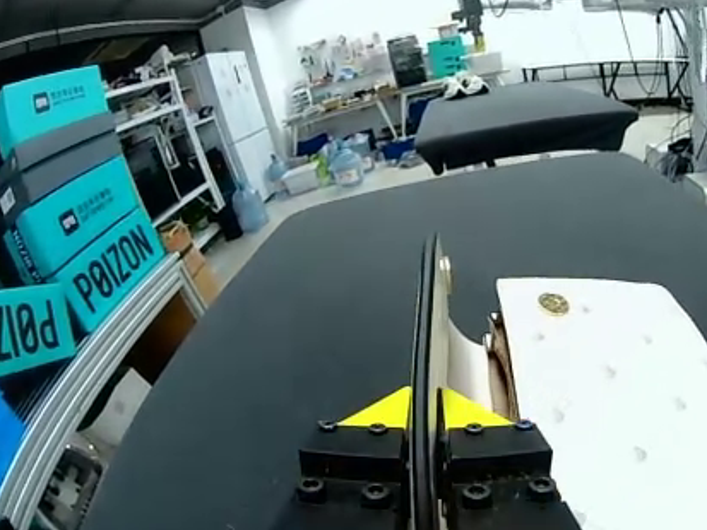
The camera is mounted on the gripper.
Please identify which of the surface at [168, 183] and the surface at [671, 5] is nearest the camera. Answer: surface at [671, 5]
In this picture, how far from the camera is the surface at [557, 108] in m? Just the number. Answer: 0.93
What's the camera's distance to the surface at [166, 33] in m? Just the number. Answer: 3.73
What's the spatial distance between the surface at [168, 183] and the surface at [671, 5] in m? Just the number. Answer: 3.83
I'd like the distance from the camera to the surface at [144, 156]. Give it in m. Just the number. Answer: 2.76
From the camera, how far is the surface at [319, 149] in m? Just the number. Answer: 4.44
Please tell me the depth of the surface at [548, 35] as seen from the camera. Give it in m. Just the number. Answer: 3.30
